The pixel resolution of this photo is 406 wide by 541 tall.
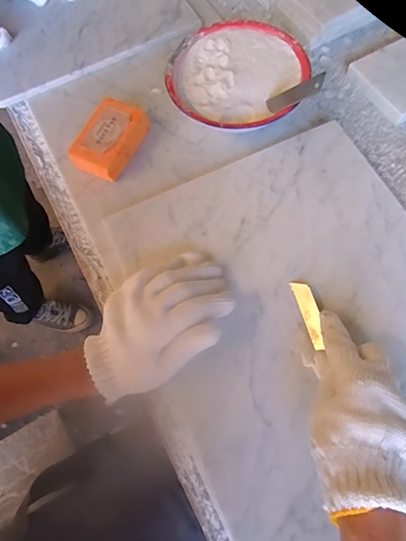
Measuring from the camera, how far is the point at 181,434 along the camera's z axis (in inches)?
13.76

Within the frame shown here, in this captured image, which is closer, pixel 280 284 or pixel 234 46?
pixel 280 284

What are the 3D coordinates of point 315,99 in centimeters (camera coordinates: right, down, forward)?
(15.2, -23.2, 49.9)

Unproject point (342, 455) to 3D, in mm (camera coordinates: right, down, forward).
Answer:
(100, 133, 264)

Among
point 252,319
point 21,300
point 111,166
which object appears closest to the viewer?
point 252,319

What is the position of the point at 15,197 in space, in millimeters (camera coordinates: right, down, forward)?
(-381, -149, 748)

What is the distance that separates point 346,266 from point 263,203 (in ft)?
0.372

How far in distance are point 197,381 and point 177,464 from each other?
0.264ft

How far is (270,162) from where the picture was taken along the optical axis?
17.12 inches

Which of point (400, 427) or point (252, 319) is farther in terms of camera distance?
point (252, 319)

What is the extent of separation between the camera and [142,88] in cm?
50.5

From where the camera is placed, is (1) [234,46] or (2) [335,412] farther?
(1) [234,46]

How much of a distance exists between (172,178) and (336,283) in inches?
8.87

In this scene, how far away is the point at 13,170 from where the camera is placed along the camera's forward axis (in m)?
0.715

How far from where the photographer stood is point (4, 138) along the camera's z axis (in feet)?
2.184

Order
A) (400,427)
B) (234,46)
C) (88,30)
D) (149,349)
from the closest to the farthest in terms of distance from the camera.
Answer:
(400,427), (149,349), (234,46), (88,30)

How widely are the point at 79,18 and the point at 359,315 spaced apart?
57.7 cm

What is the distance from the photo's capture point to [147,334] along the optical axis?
31.8cm

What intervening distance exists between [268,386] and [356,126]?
354 mm

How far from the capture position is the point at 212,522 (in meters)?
0.329

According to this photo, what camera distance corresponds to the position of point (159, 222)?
0.410 meters

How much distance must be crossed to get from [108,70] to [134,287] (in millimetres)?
345

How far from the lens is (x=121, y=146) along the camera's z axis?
1.417 ft
